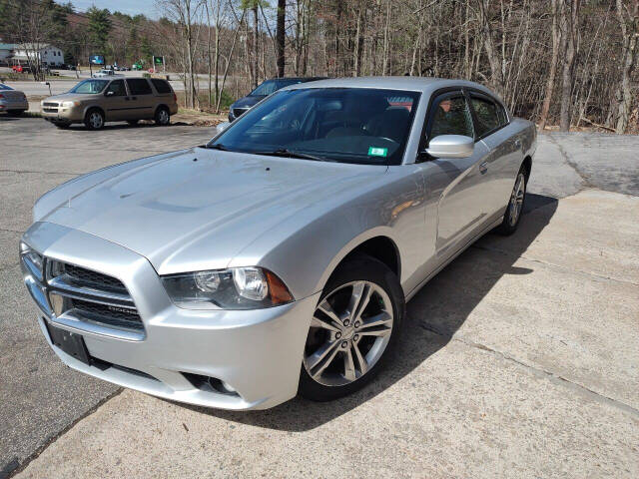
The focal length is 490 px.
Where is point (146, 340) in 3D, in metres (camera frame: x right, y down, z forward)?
(-0.68, 0.40, 1.94)

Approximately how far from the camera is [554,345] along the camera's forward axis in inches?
118

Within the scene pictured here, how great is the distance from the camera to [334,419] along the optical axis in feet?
7.71

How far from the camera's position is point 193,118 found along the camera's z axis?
65.2ft

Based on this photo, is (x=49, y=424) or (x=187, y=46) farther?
(x=187, y=46)

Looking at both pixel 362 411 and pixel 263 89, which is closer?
pixel 362 411

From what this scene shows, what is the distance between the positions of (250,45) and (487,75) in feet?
37.2

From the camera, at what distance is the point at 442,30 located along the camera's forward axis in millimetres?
20578

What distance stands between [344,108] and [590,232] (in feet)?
11.3

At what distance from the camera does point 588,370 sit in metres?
2.74

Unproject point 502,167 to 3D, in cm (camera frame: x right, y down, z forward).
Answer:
(157, -62, 423)

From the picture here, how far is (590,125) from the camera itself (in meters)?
22.4

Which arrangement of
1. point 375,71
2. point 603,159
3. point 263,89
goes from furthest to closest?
point 375,71
point 263,89
point 603,159

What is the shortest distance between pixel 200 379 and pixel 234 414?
45 centimetres

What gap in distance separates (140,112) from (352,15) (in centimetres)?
1171

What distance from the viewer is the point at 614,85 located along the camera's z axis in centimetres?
2159

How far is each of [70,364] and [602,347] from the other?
295cm

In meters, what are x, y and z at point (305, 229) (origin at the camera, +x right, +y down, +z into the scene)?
(-0.06, -0.04, 2.06)

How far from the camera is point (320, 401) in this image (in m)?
2.38

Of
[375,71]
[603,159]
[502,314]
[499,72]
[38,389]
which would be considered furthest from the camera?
[375,71]

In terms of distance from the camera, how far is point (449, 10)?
67.1ft

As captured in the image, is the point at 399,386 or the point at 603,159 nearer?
the point at 399,386

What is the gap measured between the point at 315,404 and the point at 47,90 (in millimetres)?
41764
